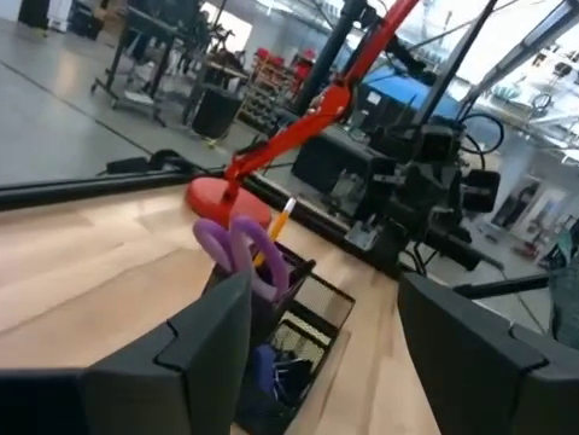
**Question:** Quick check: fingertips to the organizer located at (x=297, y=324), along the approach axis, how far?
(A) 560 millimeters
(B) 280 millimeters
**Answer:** B

